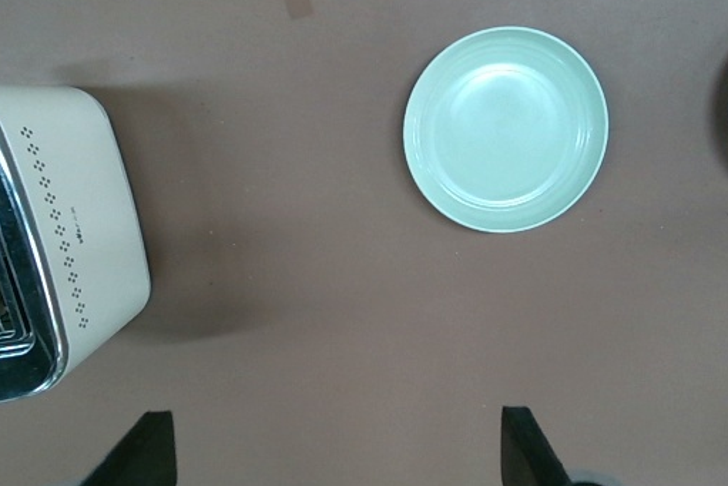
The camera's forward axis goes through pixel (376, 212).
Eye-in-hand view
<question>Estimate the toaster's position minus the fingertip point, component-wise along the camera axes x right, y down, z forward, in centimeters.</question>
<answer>(-24.6, -2.5, 24.3)</answer>
